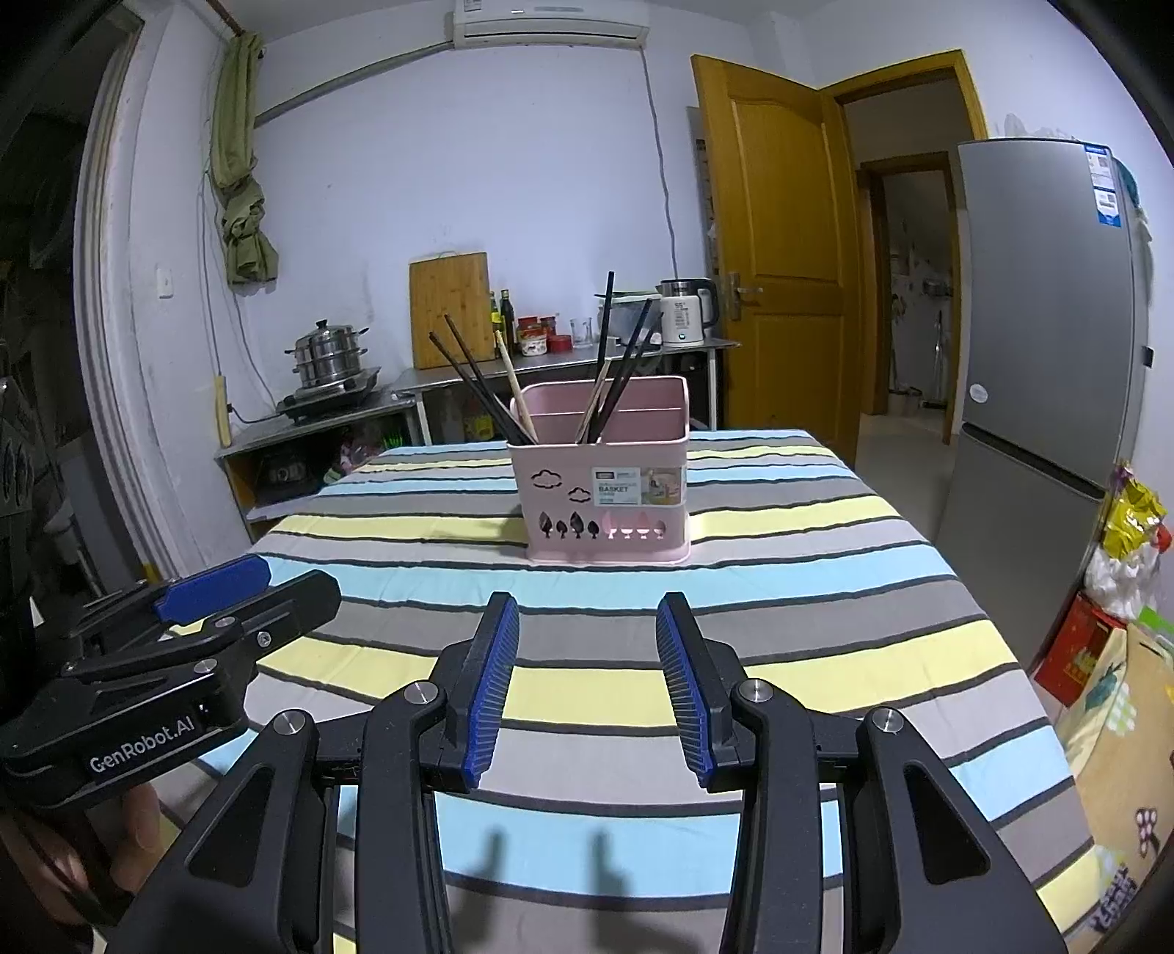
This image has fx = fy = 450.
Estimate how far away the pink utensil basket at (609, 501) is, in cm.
36.3
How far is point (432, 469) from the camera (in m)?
0.64
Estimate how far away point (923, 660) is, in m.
0.22
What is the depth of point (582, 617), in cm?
32.0
